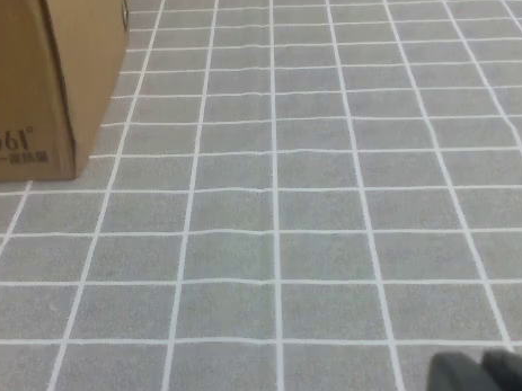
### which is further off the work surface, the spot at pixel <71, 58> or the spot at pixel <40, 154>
The spot at pixel <71, 58>

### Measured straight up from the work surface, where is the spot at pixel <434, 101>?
0.000 meters

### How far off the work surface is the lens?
0.221 meters

